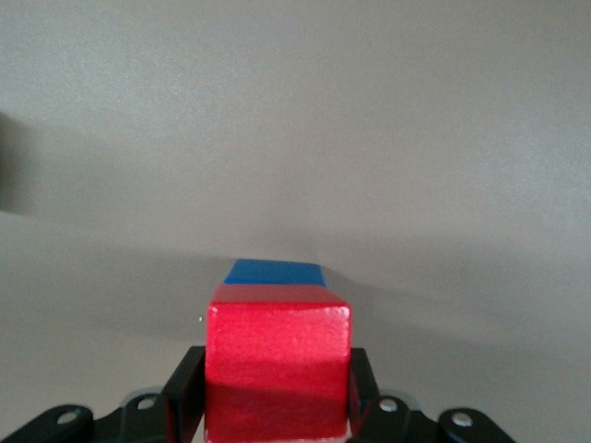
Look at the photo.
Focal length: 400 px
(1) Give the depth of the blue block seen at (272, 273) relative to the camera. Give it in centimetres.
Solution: It's 20.8 centimetres away.
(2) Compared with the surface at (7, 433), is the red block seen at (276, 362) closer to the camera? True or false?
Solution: True.
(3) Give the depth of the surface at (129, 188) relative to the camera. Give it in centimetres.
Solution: The depth is 22.8 centimetres.
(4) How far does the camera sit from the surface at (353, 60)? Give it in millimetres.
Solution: 220 millimetres.
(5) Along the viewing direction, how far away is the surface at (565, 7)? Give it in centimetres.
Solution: Its depth is about 21.7 centimetres.
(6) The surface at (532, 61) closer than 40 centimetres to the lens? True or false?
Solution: True.
